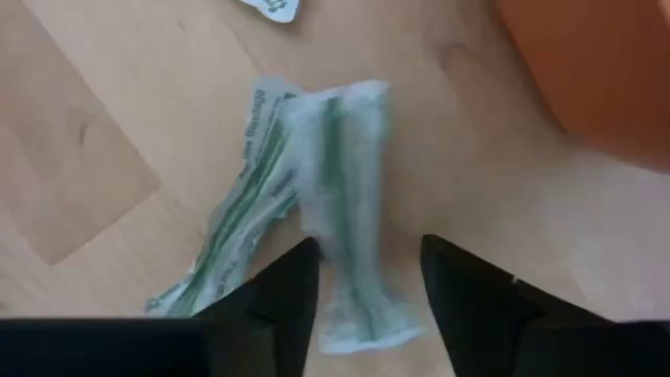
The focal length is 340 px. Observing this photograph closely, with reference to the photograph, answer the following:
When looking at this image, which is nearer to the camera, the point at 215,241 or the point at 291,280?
the point at 291,280

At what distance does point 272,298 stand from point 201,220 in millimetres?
55

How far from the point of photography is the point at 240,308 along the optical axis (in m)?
0.061

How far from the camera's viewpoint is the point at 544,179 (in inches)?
4.17

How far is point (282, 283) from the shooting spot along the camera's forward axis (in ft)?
0.234

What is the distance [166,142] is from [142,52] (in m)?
0.028

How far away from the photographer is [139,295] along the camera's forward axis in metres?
0.112

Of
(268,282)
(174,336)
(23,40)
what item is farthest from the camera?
(23,40)

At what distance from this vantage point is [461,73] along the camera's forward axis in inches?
4.03

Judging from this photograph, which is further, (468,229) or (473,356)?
(468,229)

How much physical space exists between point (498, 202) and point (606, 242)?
3.8cm

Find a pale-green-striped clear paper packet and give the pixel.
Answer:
[345, 199]

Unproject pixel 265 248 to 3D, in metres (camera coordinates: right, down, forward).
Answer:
(-0.023, 0.019, 0.110)

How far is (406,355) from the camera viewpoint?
4.46 inches

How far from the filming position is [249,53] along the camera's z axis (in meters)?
0.102

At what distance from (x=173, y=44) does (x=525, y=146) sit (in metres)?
0.113

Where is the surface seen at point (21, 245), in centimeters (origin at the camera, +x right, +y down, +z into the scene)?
(-10.4, 1.8, 11.0)

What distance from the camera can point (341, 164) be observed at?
10.2 cm
